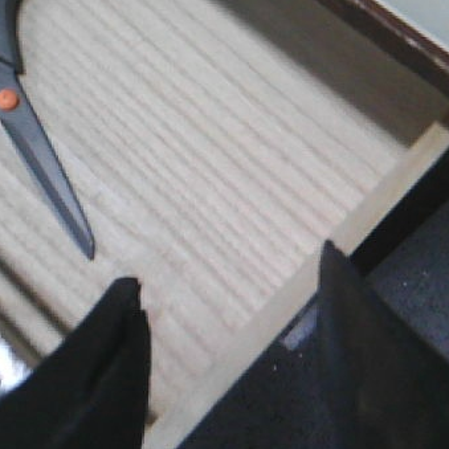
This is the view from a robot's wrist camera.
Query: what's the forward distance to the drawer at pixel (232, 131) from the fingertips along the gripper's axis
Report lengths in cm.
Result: 17.7
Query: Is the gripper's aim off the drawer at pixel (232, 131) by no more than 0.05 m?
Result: yep
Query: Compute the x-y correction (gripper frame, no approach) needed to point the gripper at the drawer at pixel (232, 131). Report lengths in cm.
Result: left by 0.1, then down by 2.7
